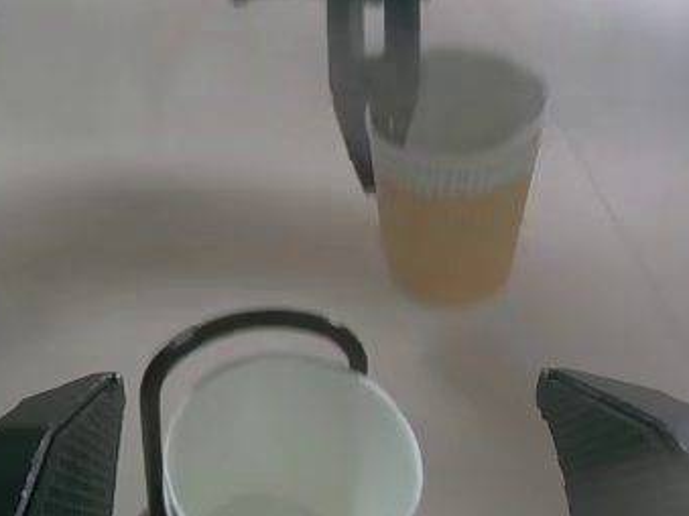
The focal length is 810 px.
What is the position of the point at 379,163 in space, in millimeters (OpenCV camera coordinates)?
(12, -35, 308)

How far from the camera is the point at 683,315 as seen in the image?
1.415 ft

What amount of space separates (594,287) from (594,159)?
103 mm

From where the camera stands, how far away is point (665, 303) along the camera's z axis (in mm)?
434

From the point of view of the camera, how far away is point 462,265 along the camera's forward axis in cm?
33.7

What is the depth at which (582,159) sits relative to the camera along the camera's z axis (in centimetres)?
50.0

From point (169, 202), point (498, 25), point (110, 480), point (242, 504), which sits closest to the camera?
point (110, 480)

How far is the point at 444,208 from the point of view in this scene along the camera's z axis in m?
0.31

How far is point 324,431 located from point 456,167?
0.11 m

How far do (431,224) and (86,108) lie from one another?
23.9cm

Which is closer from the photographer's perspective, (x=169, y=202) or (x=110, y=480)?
(x=110, y=480)

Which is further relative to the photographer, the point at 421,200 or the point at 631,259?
the point at 631,259

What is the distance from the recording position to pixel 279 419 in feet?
0.87

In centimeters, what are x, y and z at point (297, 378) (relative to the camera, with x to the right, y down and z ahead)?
(-1.5, 3.8, 25.2)

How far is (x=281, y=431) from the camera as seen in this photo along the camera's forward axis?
0.27 m

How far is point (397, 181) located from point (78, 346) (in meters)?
0.16

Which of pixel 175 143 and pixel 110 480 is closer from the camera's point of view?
pixel 110 480

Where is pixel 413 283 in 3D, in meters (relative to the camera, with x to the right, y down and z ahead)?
(0.029, 0.011, 0.350)

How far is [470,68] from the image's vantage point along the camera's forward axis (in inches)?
11.91

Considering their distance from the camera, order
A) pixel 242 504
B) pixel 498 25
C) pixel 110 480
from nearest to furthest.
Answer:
pixel 110 480, pixel 242 504, pixel 498 25

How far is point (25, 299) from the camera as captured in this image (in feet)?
1.20

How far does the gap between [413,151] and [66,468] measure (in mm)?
234

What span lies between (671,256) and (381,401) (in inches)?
10.95
